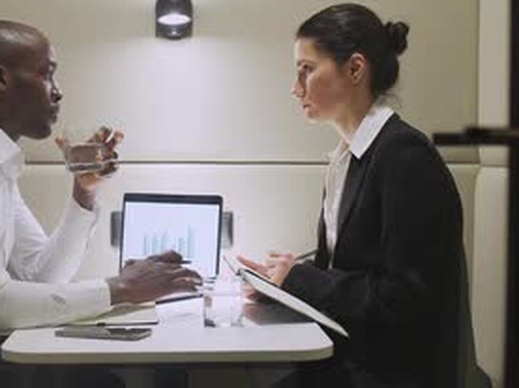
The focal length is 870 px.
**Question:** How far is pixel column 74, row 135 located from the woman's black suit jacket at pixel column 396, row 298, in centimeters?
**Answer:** 82.8

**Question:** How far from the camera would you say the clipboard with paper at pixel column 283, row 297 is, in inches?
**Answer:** 62.6

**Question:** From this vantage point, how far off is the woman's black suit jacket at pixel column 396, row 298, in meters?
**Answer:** 1.752

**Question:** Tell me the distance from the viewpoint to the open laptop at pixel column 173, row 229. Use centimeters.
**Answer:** 203.7

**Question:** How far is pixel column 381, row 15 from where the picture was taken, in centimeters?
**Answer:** 204.3

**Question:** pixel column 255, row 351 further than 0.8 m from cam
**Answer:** Yes.

